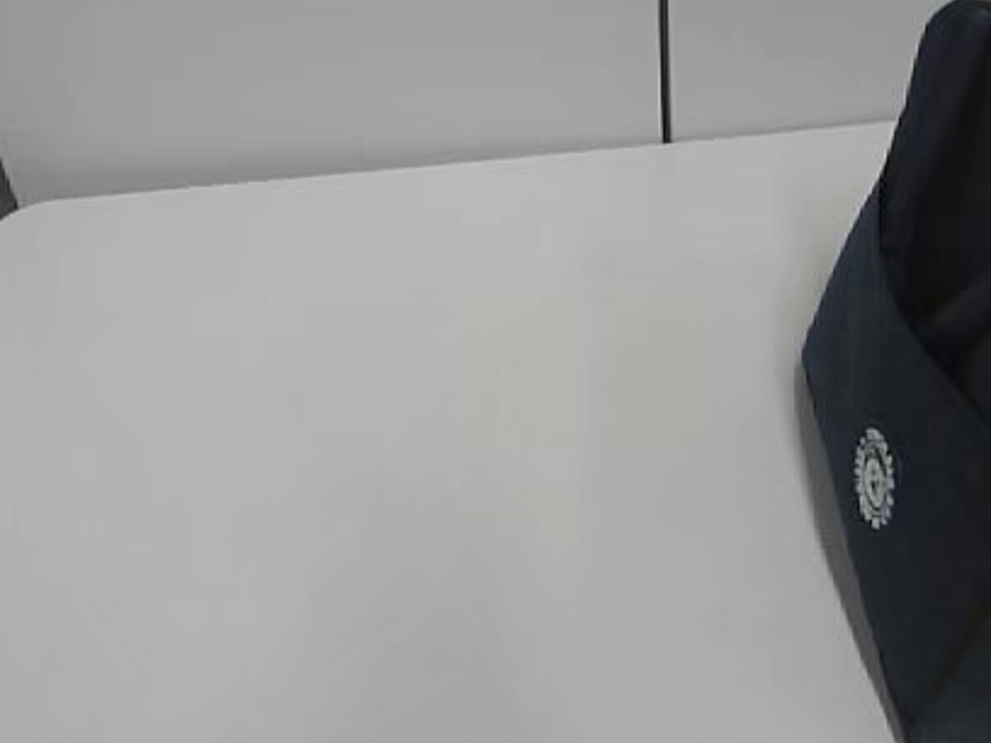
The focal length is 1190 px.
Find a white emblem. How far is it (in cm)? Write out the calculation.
Location: (873, 457)
Opposite edges: (875, 428), (875, 528)
Apparent size = 528 − 428 = 100 px
Real size ≈ 3.5 cm
Depth = focal length × real size ÷ apparent size = 1190 × 3.5 ÷ 100 = 41.6 cm
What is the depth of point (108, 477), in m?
0.503
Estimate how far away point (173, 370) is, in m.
0.551
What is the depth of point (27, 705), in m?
0.424
